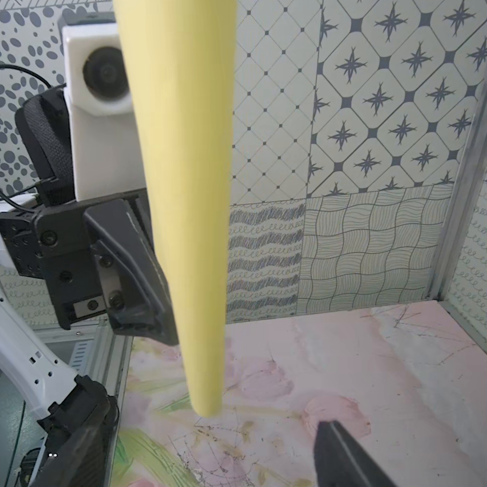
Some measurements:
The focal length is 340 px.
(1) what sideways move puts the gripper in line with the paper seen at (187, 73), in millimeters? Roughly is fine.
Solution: Left: 4 millimetres
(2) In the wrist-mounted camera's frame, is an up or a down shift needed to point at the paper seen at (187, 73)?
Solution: Up
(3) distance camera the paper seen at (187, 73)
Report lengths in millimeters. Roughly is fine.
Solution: 67 millimetres
